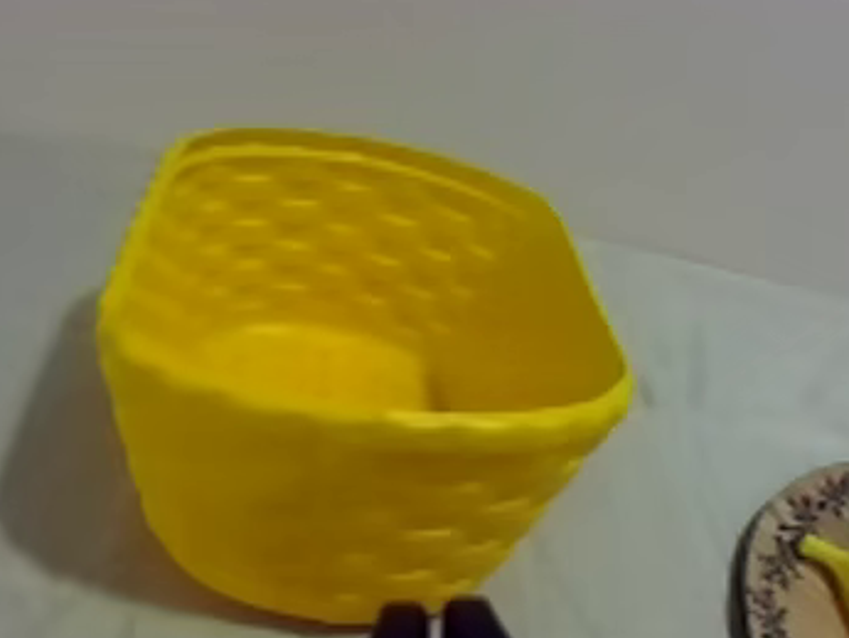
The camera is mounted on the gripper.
Hey, how wide's the yellow basket? Give it in millimeters. Just the number.
Answer:
170
Let me know the depth of the yellow basket. Give it in millimeters. Just the number.
Answer:
509
